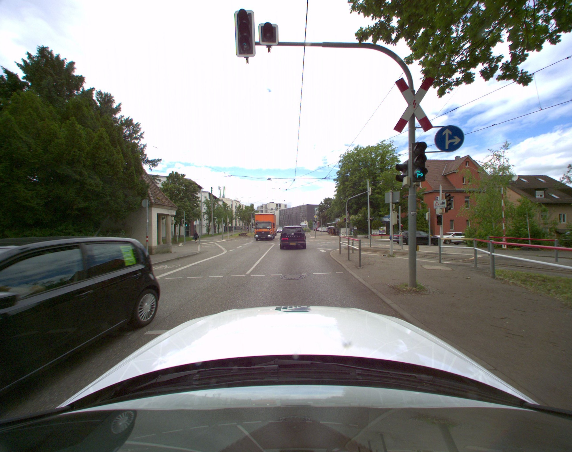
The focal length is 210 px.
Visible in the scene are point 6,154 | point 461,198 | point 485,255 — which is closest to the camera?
point 6,154

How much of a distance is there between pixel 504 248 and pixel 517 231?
140 centimetres

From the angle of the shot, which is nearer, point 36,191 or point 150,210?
point 36,191

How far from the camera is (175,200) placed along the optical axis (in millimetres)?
30177

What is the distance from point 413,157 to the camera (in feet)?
15.5

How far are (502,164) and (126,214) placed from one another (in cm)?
2546

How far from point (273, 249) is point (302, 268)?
809 centimetres

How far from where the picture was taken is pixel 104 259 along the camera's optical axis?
3118mm

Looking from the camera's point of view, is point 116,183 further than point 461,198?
No

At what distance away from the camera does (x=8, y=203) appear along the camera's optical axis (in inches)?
347

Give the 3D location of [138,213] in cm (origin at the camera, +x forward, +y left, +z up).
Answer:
(1305, 921, 67)

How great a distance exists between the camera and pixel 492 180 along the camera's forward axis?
16.3 m

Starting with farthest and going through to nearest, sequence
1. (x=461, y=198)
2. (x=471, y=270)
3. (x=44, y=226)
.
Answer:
(x=461, y=198) > (x=44, y=226) > (x=471, y=270)

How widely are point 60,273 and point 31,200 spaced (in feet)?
32.5

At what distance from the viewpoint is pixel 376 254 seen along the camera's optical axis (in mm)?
10501

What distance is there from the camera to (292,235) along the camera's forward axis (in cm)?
1444

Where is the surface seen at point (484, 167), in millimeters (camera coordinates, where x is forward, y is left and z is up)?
(17292, -15708, 4552)

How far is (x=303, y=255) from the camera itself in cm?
1129

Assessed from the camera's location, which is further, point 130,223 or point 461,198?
point 461,198

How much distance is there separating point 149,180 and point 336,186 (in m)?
35.8

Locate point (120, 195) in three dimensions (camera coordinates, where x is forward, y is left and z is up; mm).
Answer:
(10258, 8132, 1368)

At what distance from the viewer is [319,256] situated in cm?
1055

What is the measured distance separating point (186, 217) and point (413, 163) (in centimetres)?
2972
